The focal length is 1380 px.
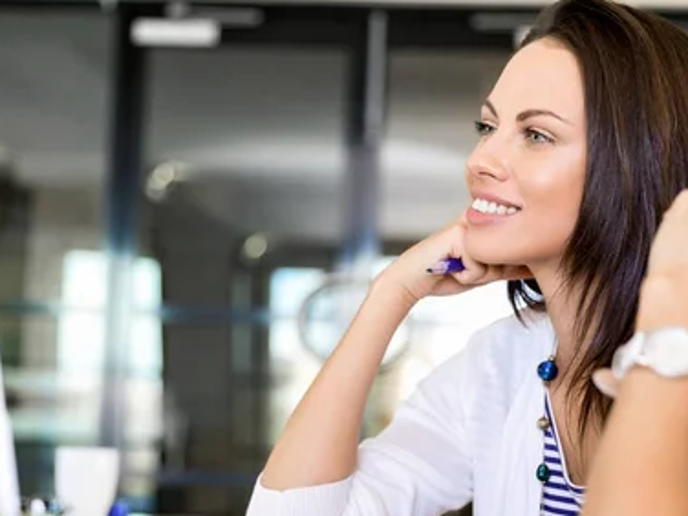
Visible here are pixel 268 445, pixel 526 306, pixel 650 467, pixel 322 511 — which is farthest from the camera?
pixel 268 445

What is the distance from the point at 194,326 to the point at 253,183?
0.49 meters

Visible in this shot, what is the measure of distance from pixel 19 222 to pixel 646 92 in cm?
313

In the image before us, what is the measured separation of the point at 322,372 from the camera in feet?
5.32

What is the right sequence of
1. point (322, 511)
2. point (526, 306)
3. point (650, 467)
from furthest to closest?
1. point (526, 306)
2. point (322, 511)
3. point (650, 467)

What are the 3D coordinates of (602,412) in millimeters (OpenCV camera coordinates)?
(292, 175, 1548)

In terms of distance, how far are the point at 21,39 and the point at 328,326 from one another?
1.36 meters

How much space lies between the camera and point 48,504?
2007 mm

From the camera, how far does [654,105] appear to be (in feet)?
5.24

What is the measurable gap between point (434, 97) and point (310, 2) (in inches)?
19.6

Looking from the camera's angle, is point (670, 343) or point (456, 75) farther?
point (456, 75)

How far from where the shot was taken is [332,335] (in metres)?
4.36

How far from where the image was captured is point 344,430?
1.55 metres

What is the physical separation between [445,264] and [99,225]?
280cm

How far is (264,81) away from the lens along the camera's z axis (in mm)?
4451

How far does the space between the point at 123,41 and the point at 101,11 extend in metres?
0.12

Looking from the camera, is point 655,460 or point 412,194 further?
point 412,194

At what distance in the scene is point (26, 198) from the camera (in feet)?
14.5

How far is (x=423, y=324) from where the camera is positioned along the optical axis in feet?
14.3

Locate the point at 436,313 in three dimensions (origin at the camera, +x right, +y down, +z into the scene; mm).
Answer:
(294, 177, 4371)

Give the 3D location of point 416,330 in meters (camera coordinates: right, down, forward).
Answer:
(0.23, 0.23, 4.37)

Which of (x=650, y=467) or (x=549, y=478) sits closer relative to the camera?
(x=650, y=467)

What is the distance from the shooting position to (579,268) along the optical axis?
1.63 metres
